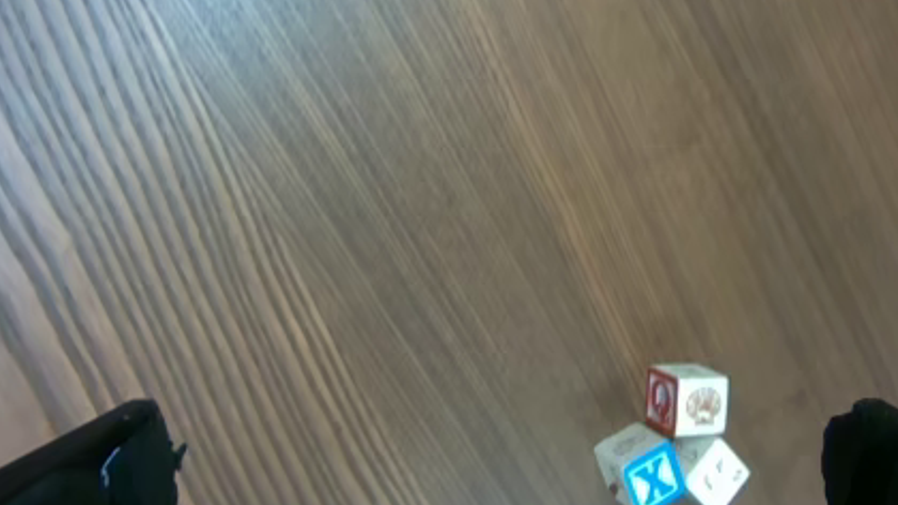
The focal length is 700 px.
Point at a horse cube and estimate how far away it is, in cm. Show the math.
Location: (640, 465)
Endpoints: (611, 487), (671, 452)
Apparent span = sqrt((671 - 611)^2 + (487 - 452)^2) = 69 px
Physical span: about 3.5 cm
Distance = focal length * physical span / apparent span = 700 * 3.5 / 69 = 35.5 cm
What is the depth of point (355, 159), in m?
0.323
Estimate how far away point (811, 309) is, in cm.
41.6
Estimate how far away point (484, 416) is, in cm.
34.4
